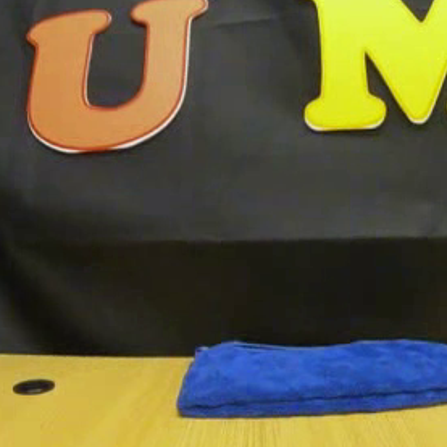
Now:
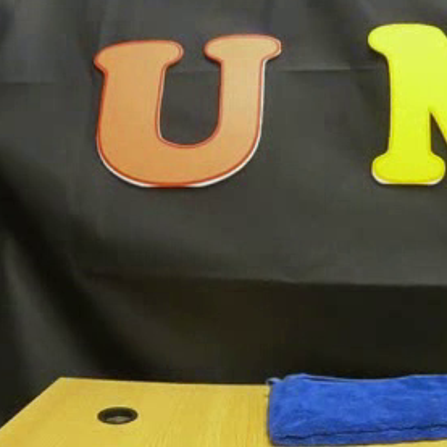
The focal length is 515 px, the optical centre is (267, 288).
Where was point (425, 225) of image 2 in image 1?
[368, 174]
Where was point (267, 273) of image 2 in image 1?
[196, 234]
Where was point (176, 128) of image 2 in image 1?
[102, 92]
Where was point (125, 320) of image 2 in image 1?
[58, 291]
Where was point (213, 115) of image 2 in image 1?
[139, 75]
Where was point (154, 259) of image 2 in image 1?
[83, 226]
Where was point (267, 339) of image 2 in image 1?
[212, 309]
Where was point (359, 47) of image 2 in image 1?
out of view
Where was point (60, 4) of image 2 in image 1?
out of view
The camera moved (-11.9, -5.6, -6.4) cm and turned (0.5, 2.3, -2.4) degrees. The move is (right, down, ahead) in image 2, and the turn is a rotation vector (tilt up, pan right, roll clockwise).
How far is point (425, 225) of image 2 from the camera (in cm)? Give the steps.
Same point in image 1: (368, 174)
Lens distortion: too large to triangulate
Depth ~ 72.3 cm
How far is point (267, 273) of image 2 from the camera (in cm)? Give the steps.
Same point in image 1: (196, 234)
Lens distortion: too large to triangulate
Depth ~ 74.6 cm
